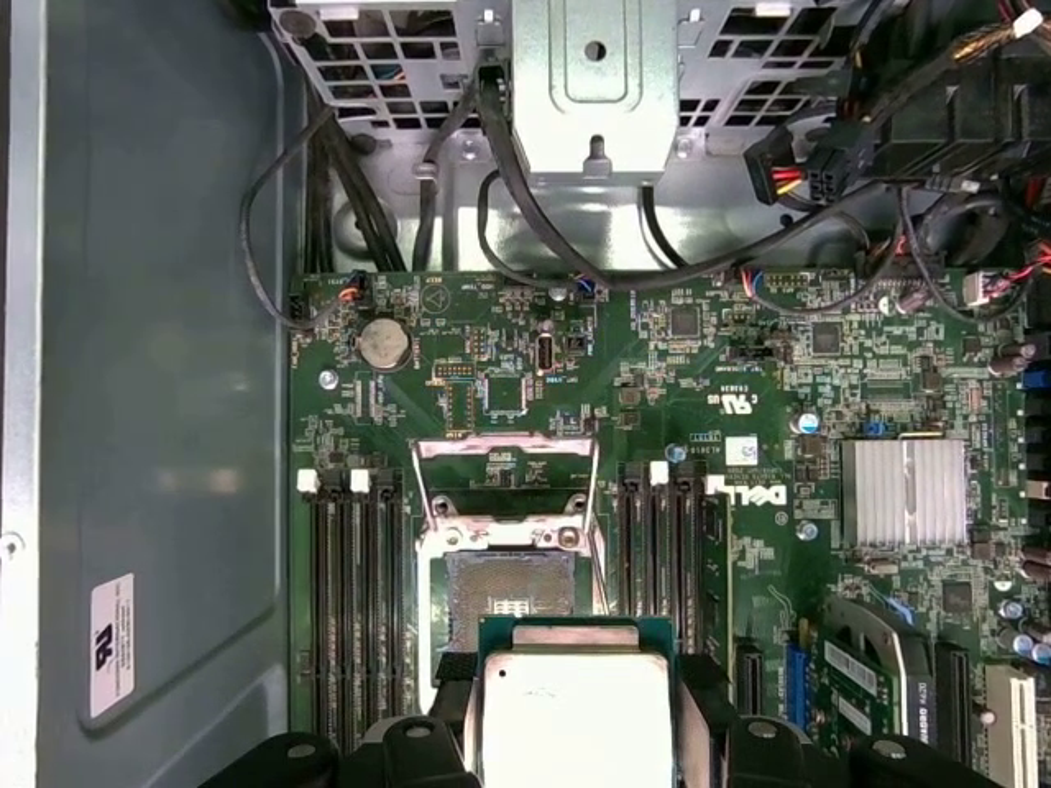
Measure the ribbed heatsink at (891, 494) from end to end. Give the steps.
Real span ≈ 4.7 cm
Edges: (842, 496), (967, 492)
Span in pixels = √((967 − 842)² + (496 − 492)²) = 125 px
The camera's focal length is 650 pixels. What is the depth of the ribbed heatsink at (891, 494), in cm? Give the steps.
Depth = focal length × real span / span in pixels = 650 × 4.7 / 125 = 24.4 cm
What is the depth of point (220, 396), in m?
0.212
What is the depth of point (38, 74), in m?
0.120
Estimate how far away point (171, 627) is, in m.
0.181
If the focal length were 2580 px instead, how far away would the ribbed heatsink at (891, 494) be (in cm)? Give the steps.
Depth = focal length × real span / span in pixels = 2580 × 4.7 / 125 = 97.0 cm
